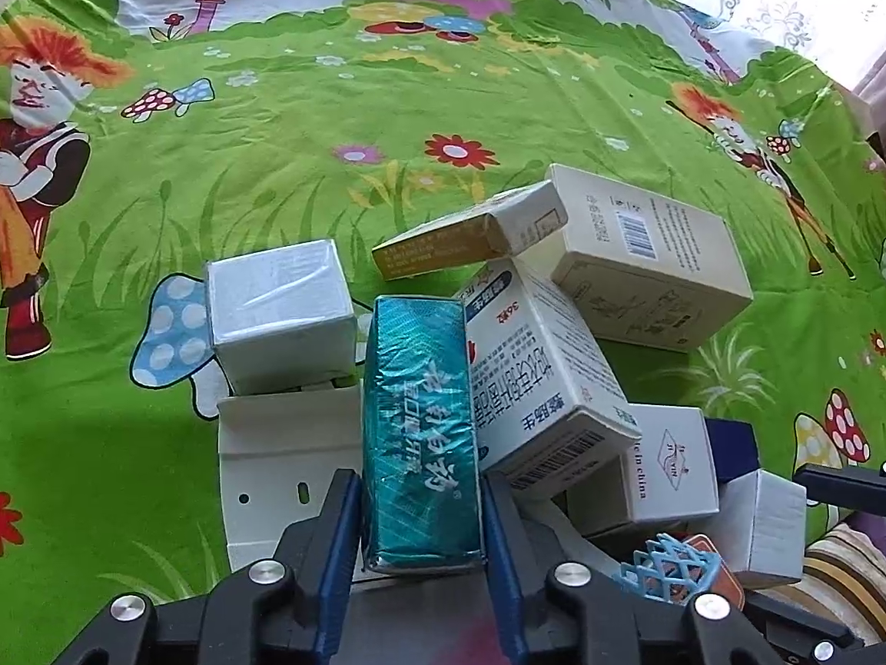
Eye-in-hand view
(1) In the robot's view, is the teal foil-wrapped box located at (419, 435) wider than 6 cm? (yes/no)
Solution: No.
(2) Which way, left or right, should the teal foil-wrapped box located at (419, 435) be dragged across the image to reach the green cartoon cloth located at (117, 304)?
Solution: Left.
(3) Is the white flat box located at (279, 466) positioned on the right or on the left of the teal foil-wrapped box located at (419, 435), as seen in the image?
Solution: Left.
(4) So in this shot, is the white medicine box located at (540, 381) right or left of the silver-white cube located at (279, 312)?
Solution: Right.
(5) If the green cartoon cloth located at (117, 304) were pushed to the teal foil-wrapped box located at (419, 435), would it move closer to the viewer or farther from the viewer?
Solution: Closer.
(6) Does the teal foil-wrapped box located at (419, 435) need to move down or up in the image so that it reaches the green cartoon cloth located at (117, 304)?
Solution: Up.
(7) For the teal foil-wrapped box located at (419, 435) to reach the silver-white cube located at (279, 312), which vertical direction in the image does it need to move?
Solution: Up.
